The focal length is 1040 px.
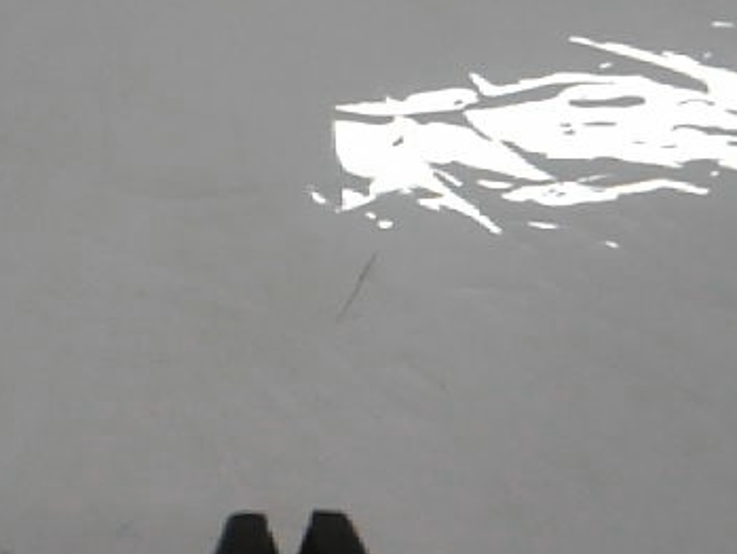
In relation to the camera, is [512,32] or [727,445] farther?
[512,32]

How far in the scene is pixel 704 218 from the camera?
22.6 cm

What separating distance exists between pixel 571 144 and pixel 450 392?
6.3 cm

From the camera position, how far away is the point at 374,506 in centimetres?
20.3

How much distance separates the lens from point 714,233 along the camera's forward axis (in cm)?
22.5

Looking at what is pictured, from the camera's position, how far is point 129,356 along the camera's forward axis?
21.4 centimetres

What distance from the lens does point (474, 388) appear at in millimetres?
212

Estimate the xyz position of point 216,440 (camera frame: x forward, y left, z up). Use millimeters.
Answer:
(208, 31, -33)

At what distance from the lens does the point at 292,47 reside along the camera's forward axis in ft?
0.796

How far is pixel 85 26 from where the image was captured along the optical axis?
0.805 ft

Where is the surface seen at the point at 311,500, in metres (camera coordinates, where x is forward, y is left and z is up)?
(0.203, 0.011, -0.044)

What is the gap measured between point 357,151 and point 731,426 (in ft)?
0.312

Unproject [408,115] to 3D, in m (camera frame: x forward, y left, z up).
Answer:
(0.236, -0.009, 0.036)

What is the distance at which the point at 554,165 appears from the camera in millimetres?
231

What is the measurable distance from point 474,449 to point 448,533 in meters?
0.017

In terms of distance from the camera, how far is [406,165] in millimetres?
231

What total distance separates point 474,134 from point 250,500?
0.307ft

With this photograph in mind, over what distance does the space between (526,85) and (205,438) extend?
106mm

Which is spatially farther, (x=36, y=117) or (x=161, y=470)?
(x=36, y=117)

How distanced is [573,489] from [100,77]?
0.456 ft

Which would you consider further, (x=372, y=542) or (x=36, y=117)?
(x=36, y=117)
